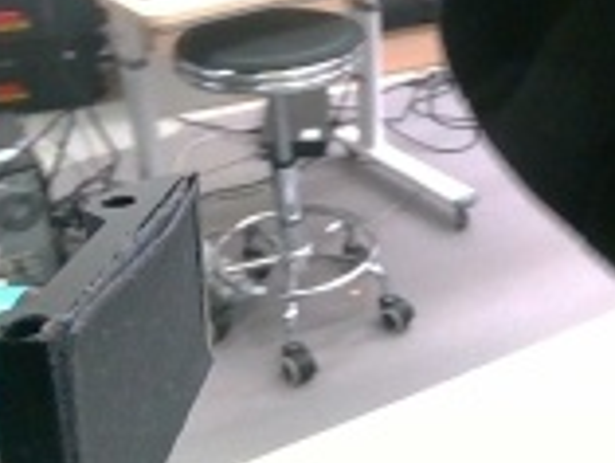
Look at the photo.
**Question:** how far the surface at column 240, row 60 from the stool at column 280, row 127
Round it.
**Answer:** Somewhere around 0.2m.

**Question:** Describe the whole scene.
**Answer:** A round black stool with a chrome post, a foot ring and wheels stands on a light greyish floor. Behind it are table legs and tangled dark cables, and a dark boxy object with a grey front is at the lower left. A blurry black shape fills the upper right, and a plain white surface cuts across the lower right corner.

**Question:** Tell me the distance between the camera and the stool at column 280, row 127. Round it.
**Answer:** 1.5m, roughly.

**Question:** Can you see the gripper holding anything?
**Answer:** No, nothing is visibly held

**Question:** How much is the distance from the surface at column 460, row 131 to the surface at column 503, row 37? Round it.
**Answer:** Estimated: 2.2m.

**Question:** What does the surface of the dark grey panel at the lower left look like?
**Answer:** Speckled dark grey, slightly rough-looking

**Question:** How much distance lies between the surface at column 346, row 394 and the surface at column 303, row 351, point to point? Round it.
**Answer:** 0.1m

